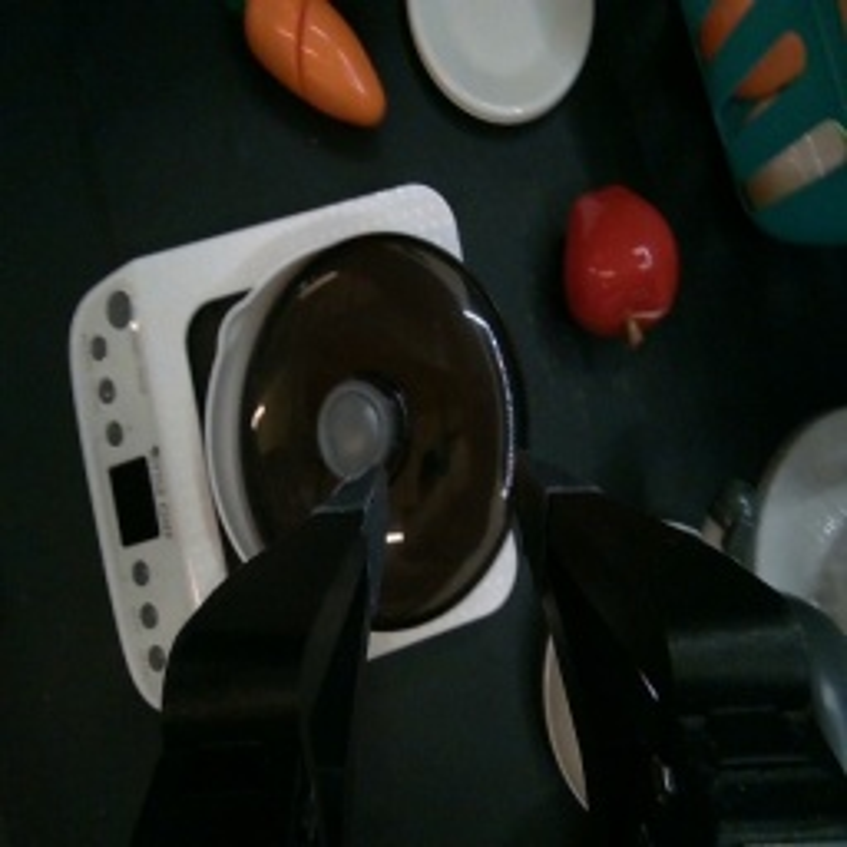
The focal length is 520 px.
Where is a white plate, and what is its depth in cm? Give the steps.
Pixel: (494, 61)
Endpoints: (425, 61), (583, 61)
Apparent span = 583 - 425 = 158 px
Actual span ≈ 8.8 cm
Distance from the camera = focal length × actual span / apparent span = 520 × 8.8 / 158 = 29.0 cm
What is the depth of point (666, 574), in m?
0.083
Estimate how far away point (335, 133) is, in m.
0.271
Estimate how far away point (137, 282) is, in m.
0.222
